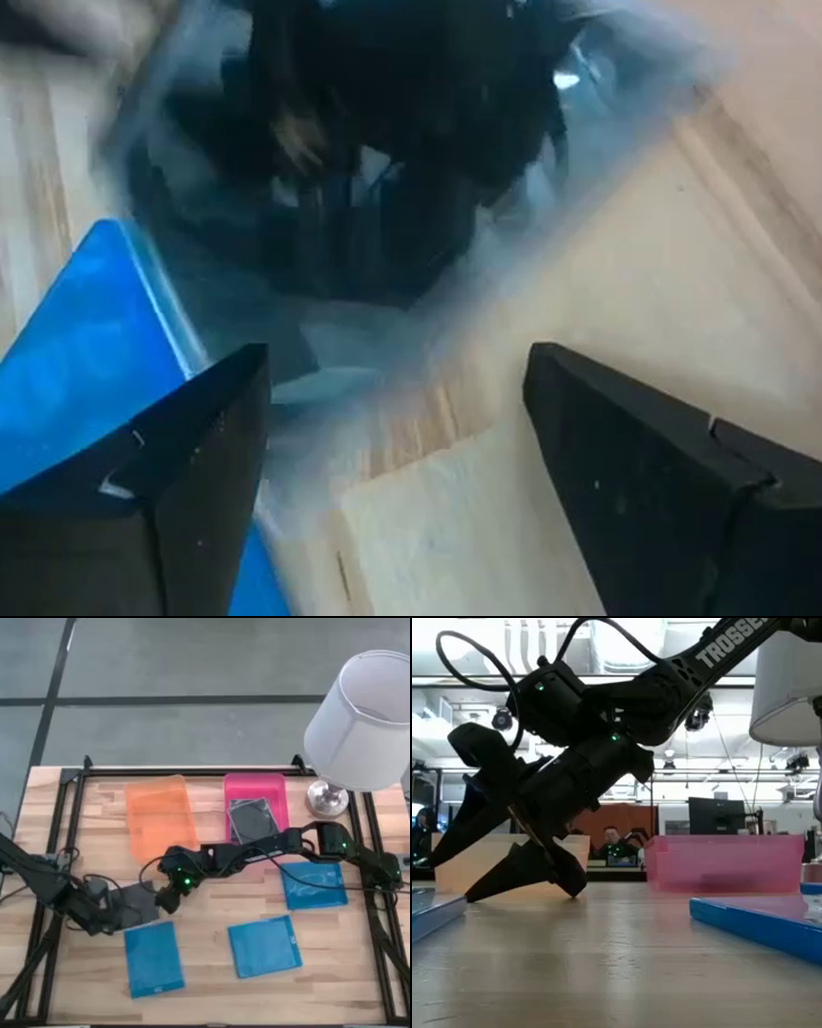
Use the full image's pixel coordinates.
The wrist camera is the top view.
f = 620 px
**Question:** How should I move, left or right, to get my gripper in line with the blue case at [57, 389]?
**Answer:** Left.

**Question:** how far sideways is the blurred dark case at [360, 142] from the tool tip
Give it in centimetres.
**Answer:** It comes to 1.0 cm left.

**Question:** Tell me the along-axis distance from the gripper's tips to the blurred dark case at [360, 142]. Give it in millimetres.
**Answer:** 41 mm along the approach axis.

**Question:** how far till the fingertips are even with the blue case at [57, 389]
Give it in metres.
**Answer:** Roughly 0.082 m.

